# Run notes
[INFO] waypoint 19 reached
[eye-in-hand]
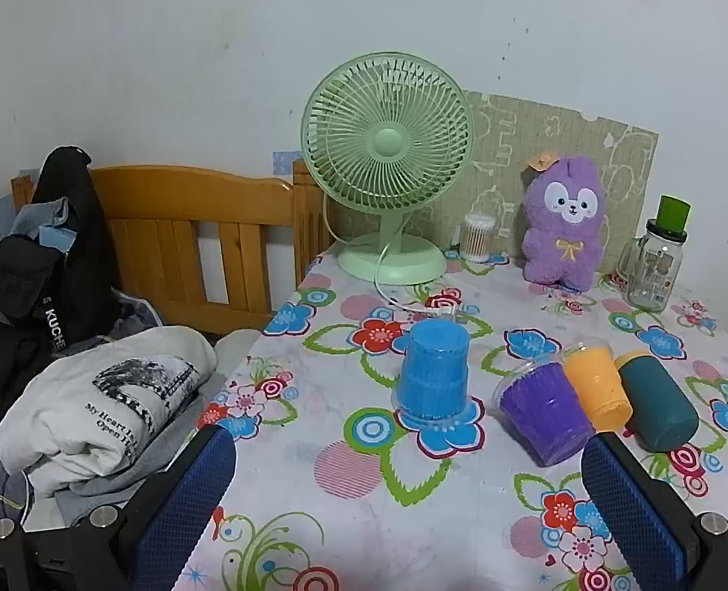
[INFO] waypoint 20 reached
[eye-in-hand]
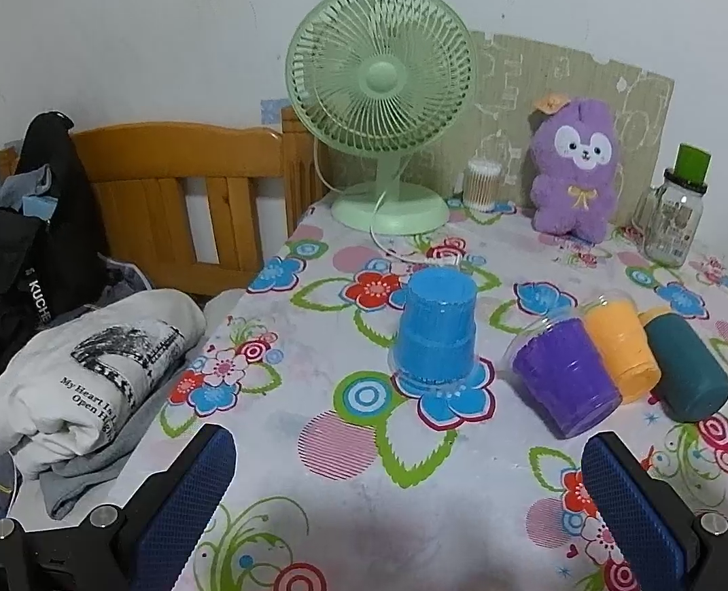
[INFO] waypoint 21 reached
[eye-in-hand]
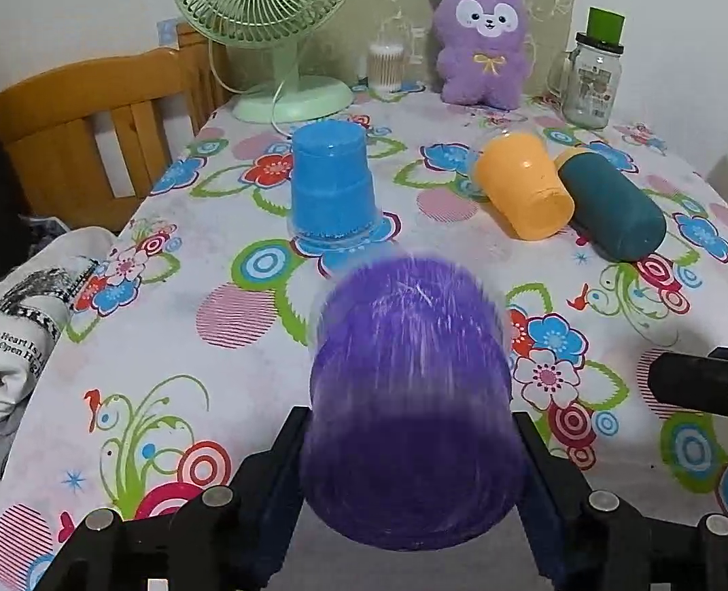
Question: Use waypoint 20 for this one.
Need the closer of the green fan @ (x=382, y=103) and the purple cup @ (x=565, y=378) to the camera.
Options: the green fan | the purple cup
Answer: the purple cup

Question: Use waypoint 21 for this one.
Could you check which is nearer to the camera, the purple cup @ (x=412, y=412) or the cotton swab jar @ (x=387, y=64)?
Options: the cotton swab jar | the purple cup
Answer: the purple cup

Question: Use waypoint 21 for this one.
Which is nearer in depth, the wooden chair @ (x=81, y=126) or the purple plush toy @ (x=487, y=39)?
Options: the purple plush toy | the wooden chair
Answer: the purple plush toy

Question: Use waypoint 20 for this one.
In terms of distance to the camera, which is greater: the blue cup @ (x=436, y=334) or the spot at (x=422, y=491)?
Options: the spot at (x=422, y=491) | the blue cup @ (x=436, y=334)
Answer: the blue cup @ (x=436, y=334)

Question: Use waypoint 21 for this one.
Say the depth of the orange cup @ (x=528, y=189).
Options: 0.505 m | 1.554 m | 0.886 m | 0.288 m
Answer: 0.288 m

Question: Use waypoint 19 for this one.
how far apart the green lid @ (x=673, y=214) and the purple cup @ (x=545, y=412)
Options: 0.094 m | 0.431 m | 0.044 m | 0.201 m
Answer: 0.431 m

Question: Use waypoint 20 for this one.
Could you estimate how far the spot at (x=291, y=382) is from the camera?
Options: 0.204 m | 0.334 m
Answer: 0.334 m

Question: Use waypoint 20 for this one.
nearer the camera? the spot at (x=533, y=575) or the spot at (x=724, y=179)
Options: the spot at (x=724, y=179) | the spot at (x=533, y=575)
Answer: the spot at (x=533, y=575)

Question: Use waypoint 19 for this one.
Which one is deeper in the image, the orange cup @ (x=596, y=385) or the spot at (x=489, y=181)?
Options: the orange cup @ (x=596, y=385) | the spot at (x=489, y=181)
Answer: the spot at (x=489, y=181)

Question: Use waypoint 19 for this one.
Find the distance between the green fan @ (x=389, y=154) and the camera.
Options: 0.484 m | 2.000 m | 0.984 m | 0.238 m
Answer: 0.484 m

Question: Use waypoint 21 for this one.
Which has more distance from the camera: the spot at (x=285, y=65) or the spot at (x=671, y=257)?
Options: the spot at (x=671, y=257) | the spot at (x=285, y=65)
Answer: the spot at (x=285, y=65)

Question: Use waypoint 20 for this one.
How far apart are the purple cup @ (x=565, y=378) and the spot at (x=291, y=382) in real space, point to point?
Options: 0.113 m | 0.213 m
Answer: 0.213 m

